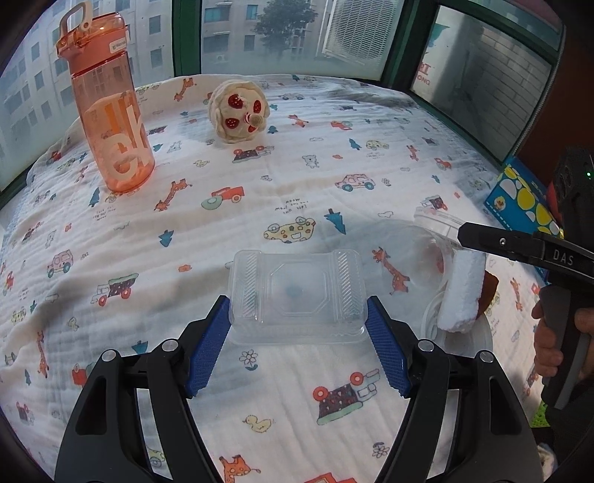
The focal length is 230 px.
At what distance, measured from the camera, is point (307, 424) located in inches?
4.75

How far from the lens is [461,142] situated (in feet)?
1.47

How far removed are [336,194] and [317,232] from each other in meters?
0.06

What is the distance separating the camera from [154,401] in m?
0.04

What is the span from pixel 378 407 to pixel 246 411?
0.10 m

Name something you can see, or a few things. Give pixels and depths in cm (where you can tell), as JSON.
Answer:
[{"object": "orange water bottle", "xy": [111, 112]}, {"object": "tissue", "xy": [460, 294], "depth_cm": 12.9}, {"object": "cartoon-printed blanket", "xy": [334, 156], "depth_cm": 29.6}, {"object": "clear rectangular plastic box", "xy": [297, 294]}, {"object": "plush toy", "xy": [237, 112], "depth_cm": 24.1}]

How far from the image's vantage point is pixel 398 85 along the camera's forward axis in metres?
0.58

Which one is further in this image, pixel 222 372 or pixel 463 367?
pixel 222 372

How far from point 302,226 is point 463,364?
178mm

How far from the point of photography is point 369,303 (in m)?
0.11

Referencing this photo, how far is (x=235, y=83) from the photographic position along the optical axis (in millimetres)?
233

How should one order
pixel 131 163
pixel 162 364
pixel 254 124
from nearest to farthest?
pixel 162 364, pixel 131 163, pixel 254 124

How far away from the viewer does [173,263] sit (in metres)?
0.18

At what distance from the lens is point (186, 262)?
0.18 metres

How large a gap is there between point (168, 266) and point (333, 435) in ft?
0.62

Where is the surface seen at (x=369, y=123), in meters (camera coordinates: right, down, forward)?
(0.136, -0.226, 0.387)

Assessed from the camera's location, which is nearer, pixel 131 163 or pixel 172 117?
pixel 131 163

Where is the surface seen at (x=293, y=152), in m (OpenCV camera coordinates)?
(-0.008, -0.117, 0.289)
